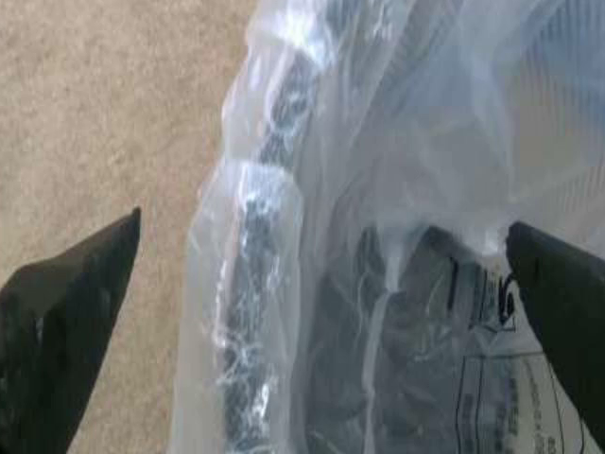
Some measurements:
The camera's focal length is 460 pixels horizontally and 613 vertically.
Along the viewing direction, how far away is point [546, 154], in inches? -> 10 inches
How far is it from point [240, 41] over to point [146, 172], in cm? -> 12 centimeters
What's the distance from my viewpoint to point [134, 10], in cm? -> 40 centimeters
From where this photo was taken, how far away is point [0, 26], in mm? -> 386 millimeters
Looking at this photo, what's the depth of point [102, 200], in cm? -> 37 centimeters
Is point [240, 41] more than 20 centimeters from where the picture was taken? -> Yes
